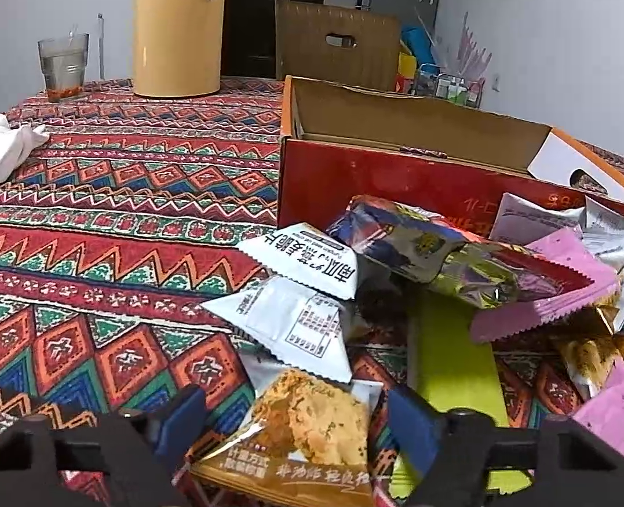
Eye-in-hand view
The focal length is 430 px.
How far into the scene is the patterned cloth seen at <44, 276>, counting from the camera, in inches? It's 8.7 in away.
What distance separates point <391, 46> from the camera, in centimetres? Estimated at 121.0 cm.
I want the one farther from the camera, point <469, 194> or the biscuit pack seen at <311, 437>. Point <469, 194> sits farther back.
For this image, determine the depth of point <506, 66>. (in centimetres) Estimated at 174.1 cm.
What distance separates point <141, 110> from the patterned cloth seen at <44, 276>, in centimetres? I get 37.4 cm.
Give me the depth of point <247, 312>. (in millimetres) The depth is 165 mm.
